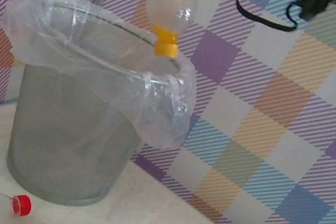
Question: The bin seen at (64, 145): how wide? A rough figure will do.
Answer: 11 inches.

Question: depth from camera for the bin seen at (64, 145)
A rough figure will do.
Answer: 21 inches.

